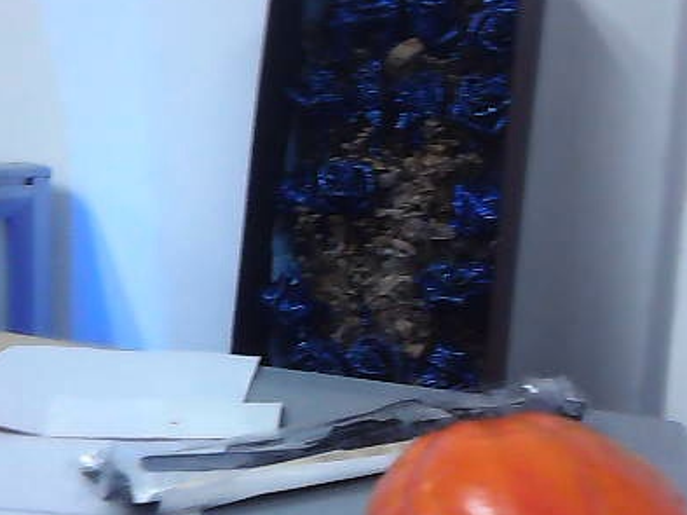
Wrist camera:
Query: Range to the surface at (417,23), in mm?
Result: Roughly 670 mm.
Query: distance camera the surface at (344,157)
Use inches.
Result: Estimated at 26.2 in.
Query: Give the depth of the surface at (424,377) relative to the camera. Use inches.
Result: I'd say 23.6 in.
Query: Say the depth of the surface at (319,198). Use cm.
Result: Looks like 66.0 cm.
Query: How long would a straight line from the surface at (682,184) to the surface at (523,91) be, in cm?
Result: Roughly 14.7 cm in a straight line.
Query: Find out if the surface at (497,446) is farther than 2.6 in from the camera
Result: Yes.
